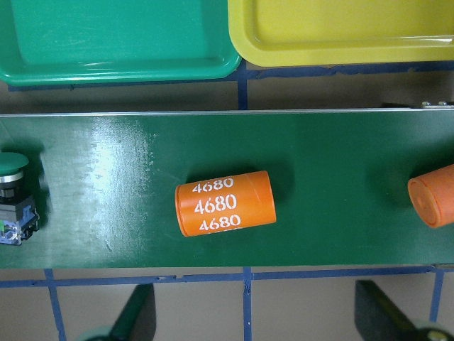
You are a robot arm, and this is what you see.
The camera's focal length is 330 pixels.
the green button at (11, 161) depth (from camera) (inches): 11.1
the green button at (11, 161) horizontal side vs hand: left
up-down alignment to the green button at (11, 161), tool frame (inches): 2.2 up
